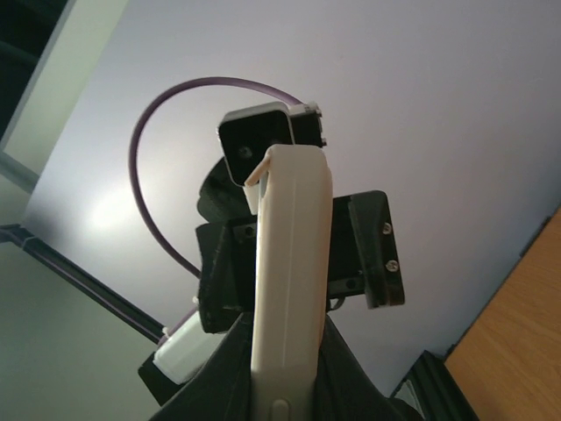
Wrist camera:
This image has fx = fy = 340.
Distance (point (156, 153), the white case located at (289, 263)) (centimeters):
74.2
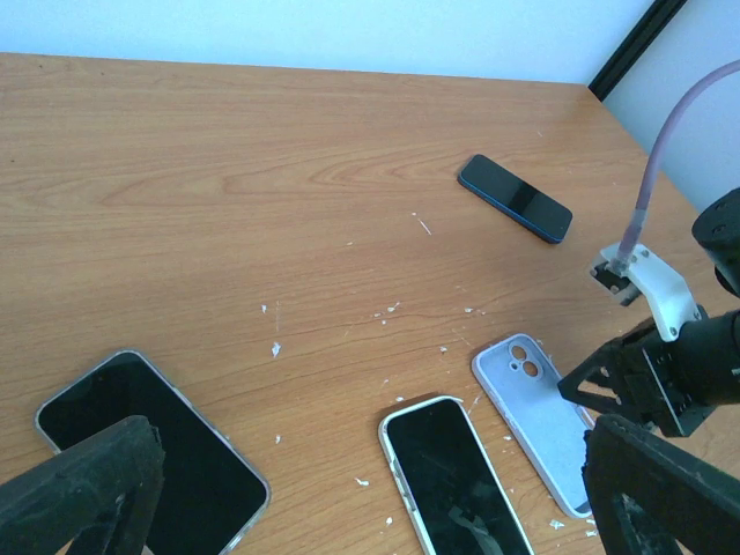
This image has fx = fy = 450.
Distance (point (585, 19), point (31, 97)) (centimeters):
76.5
